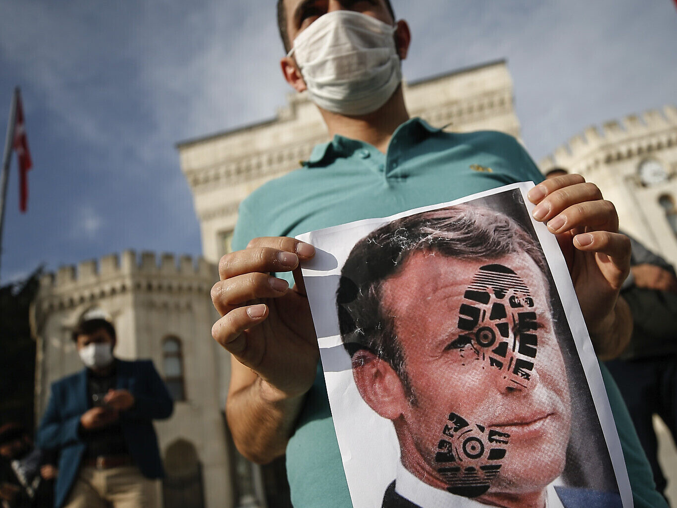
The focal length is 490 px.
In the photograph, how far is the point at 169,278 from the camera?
1678 centimetres

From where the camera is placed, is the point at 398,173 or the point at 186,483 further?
the point at 186,483

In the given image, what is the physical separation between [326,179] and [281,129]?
1918cm

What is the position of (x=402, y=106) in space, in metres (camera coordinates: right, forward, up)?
(0.21, 1.52, 0.46)

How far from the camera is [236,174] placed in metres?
19.5

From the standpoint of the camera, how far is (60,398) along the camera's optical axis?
143 inches

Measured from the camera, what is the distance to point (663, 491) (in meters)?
2.98

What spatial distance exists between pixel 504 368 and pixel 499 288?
0.15m

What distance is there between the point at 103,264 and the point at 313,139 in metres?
8.46

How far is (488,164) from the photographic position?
3.91 ft

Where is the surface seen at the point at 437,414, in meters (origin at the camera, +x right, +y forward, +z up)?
(0.17, 0.81, -0.27)

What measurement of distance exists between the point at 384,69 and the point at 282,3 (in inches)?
18.3

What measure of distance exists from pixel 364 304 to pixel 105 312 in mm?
16912

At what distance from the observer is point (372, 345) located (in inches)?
34.0

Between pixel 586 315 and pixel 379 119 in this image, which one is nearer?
pixel 586 315

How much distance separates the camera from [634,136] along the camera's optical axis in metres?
16.9

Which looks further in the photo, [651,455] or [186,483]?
[186,483]

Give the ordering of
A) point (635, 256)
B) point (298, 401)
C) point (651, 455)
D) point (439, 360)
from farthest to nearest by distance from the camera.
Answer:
1. point (635, 256)
2. point (651, 455)
3. point (298, 401)
4. point (439, 360)

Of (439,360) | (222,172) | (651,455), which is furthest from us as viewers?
(222,172)

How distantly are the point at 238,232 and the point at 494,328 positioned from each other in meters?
0.80

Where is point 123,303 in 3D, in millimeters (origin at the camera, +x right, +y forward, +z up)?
(-6664, 16164, -1539)

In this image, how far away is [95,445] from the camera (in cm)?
336

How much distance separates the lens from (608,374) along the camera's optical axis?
116 cm
